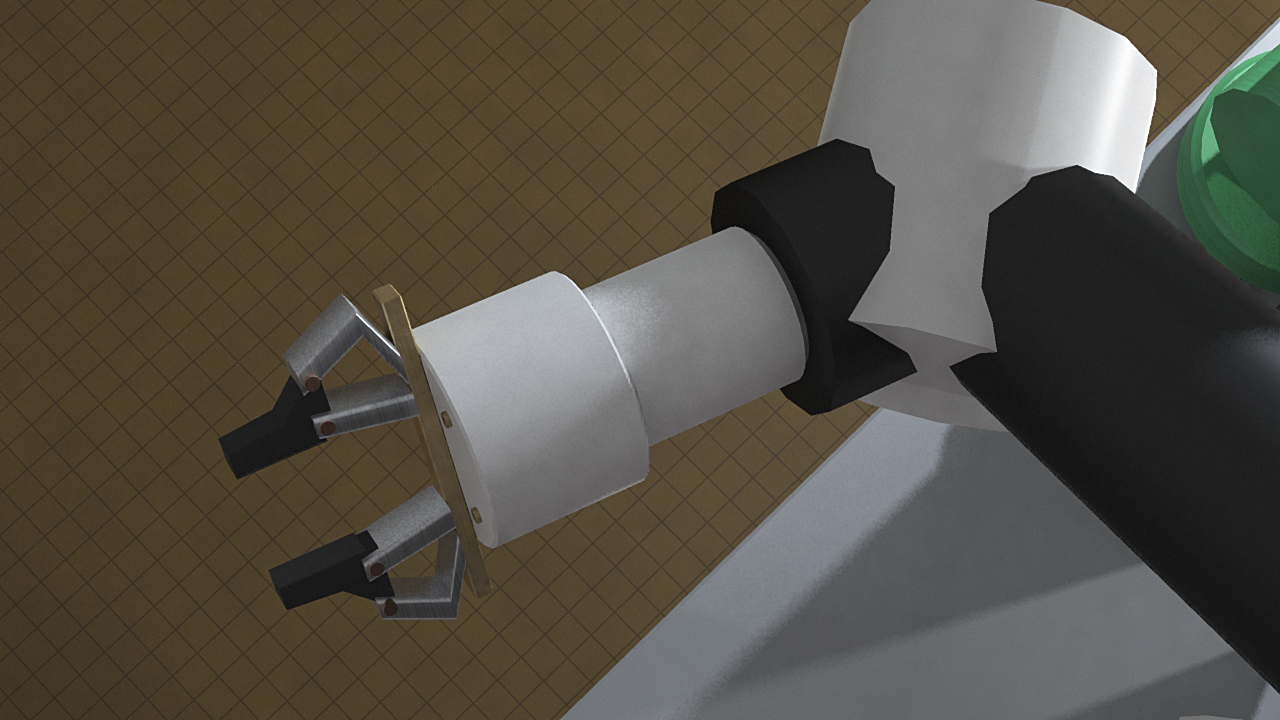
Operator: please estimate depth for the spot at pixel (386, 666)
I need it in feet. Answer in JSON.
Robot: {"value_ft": 5.9}
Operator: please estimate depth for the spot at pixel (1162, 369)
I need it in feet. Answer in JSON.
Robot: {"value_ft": 1.9}
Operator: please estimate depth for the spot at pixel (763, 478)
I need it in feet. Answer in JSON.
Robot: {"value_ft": 6.0}
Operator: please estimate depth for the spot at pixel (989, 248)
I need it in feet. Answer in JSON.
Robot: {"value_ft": 2.0}
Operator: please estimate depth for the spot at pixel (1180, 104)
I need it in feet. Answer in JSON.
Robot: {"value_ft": 6.3}
